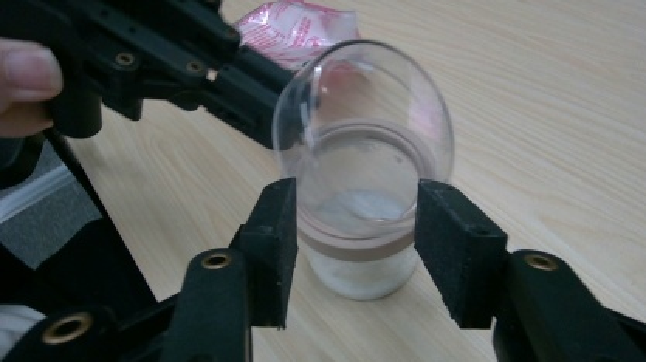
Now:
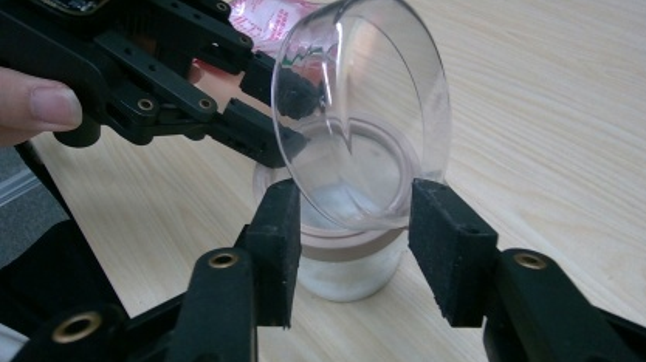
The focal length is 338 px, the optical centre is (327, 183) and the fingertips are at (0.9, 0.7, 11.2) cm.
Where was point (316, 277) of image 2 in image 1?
[334, 275]
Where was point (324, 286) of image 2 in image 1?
[343, 285]
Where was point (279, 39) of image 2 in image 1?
[302, 46]
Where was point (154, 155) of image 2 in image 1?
[182, 157]
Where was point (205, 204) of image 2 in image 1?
[231, 206]
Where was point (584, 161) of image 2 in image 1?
[607, 166]
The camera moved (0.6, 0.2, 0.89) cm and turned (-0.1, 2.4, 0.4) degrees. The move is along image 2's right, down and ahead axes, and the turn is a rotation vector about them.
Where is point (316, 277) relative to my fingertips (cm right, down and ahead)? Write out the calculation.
Same point in image 1: (334, 275)
Lens distortion: small
Corrected for the turn = (334, 275) rotated by (0.1, -2.4, -0.4) degrees = (320, 274)
Disparity in x = 320 - 316 = 4 px, too small to triangulate
Depth ~ 18.3 cm
Right of the camera = (x - centre x) * depth / focal length = (316 - 327) * 18.3 / 338 = -0.6 cm
Down from the camera = (y - centre y) * depth / focal length = (277 - 183) * 18.3 / 338 = 5.1 cm
From the fingertips = (right, down, depth) - fingertips = (-0.6, 5.1, 18.3) - (0.9, 0.7, 11.2) = (-1.5, 4.4, 7.1) cm
Between the fingers? no
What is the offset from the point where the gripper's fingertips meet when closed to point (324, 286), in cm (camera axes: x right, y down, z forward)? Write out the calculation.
Same point in image 1: (343, 285)
Lens distortion: small
Corrected for the turn = (343, 285) rotated by (0.1, -2.4, -0.4) degrees = (330, 284)
Disparity in x = 330 - 324 = 6 px, too small to triangulate
Depth ~ 19.2 cm
Right of the camera = (x - centre x) * depth / focal length = (324 - 327) * 19.2 / 338 = -0.2 cm
Down from the camera = (y - centre y) * depth / focal length = (286 - 183) * 19.2 / 338 = 5.9 cm
From the fingertips = (right, down, depth) - fingertips = (-0.2, 5.9, 19.2) - (0.9, 0.7, 11.2) = (-1.1, 5.2, 8.0) cm
Between the fingers? no
